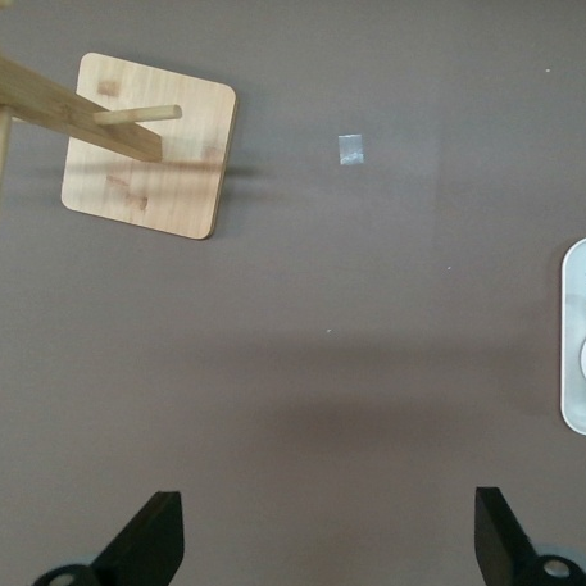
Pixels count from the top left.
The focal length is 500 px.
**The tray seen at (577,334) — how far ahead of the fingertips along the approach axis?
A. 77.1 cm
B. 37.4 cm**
B.

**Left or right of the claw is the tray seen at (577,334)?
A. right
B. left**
A.

